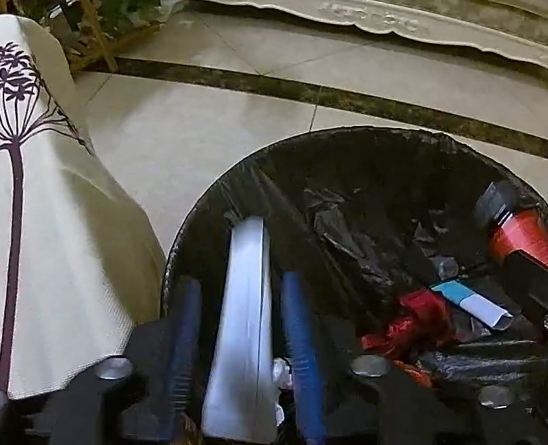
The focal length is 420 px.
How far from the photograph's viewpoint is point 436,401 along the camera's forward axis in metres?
0.07

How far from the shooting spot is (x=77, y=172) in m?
0.18

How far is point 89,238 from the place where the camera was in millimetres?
149

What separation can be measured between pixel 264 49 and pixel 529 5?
3.040ft

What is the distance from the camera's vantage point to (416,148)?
1.012ft

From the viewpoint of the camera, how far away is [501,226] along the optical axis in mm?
148

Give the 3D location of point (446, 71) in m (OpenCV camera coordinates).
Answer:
(0.609, -0.508, 1.307)

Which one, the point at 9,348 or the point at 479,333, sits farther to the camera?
the point at 479,333

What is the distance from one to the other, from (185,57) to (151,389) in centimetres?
137.1

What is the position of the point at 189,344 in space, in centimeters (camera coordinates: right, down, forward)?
(-1.9, 2.8, 9.3)

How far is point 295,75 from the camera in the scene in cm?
125.2

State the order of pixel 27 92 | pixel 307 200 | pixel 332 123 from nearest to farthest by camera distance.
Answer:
1. pixel 27 92
2. pixel 307 200
3. pixel 332 123

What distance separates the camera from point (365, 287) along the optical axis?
0.29 meters

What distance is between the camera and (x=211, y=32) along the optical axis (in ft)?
4.55

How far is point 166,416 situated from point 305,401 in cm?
2.7

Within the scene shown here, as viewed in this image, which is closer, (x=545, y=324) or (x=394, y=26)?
(x=545, y=324)

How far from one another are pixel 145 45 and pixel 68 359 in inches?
56.40

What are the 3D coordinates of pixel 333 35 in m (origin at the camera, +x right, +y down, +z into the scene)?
(0.224, -0.669, 1.399)

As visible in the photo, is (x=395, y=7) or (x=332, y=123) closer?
(x=332, y=123)

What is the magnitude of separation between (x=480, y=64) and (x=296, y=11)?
71.4 cm

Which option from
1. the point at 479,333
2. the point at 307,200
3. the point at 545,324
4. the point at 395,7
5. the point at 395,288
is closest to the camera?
the point at 545,324

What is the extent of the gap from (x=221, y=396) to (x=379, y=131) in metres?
0.25

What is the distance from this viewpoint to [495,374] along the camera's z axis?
22.3cm
